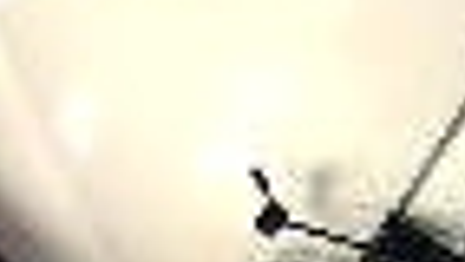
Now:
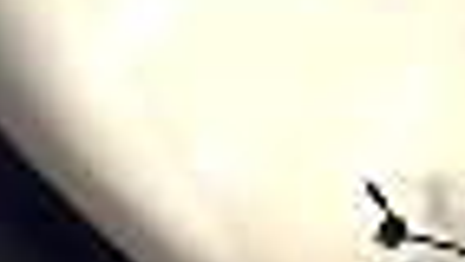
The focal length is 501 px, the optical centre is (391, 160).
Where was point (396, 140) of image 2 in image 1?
[286, 128]
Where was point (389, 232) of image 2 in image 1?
[270, 218]
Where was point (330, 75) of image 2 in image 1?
[228, 55]
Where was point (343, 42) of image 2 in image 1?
[249, 24]
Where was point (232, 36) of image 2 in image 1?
[126, 3]
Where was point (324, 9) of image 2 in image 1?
out of view
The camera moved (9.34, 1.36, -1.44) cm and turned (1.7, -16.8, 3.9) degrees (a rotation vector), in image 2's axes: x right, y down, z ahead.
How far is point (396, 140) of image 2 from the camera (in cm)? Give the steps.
In image 1: (286, 128)
Lens distortion: small
Corrected for the turn = (286, 128) rotated by (-1.7, 16.8, -3.9) degrees = (433, 146)
Shift in x = 433 − 396 = 37 px
Pixels from centre = 433 − 391 = 42 px
Depth = (focal length × move right − pixels from centre × move ahead) / shift = (501 × 9.34 − 42 × (-1.44)) / 37 = (4679.34 − (-60.48)) / 37 = 4739.82 / 37 = 128.1 cm
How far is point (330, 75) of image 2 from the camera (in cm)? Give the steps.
In image 1: (228, 55)
Lens distortion: too large to triangulate
Depth by eye ≈ 117.9 cm
